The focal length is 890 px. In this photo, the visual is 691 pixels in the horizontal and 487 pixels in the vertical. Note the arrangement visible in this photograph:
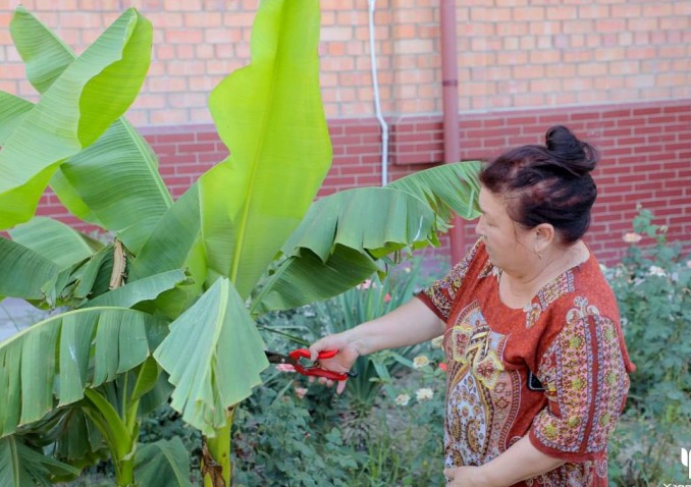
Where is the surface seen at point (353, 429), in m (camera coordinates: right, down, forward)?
(0.04, 0.94, 4.52)

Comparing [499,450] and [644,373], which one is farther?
[644,373]

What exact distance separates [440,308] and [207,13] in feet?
15.2

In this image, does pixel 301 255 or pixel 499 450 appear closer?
pixel 499 450

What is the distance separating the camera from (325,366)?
2.91 metres

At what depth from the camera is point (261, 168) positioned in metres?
2.60

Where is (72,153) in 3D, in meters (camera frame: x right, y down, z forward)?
(-0.71, -0.23, 2.30)

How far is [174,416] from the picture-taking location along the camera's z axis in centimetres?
419

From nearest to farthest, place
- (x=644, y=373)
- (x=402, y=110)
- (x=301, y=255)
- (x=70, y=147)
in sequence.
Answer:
(x=70, y=147), (x=301, y=255), (x=644, y=373), (x=402, y=110)

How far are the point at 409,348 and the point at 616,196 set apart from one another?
11.7ft

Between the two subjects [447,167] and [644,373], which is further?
[644,373]

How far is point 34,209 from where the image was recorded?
248 cm

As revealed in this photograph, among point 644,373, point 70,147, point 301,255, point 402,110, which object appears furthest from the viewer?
point 402,110

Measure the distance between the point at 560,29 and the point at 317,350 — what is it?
5525mm

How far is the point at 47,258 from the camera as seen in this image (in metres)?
3.18

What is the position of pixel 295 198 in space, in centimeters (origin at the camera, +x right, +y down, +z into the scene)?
(-15, -14, 269)

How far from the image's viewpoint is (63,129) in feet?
7.68

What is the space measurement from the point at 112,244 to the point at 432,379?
2206mm

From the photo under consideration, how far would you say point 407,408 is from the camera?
14.7 feet

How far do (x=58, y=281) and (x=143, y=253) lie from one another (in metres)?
0.27

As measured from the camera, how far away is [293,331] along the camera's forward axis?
4.79m

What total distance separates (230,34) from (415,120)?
5.29ft

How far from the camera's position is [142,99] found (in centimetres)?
669
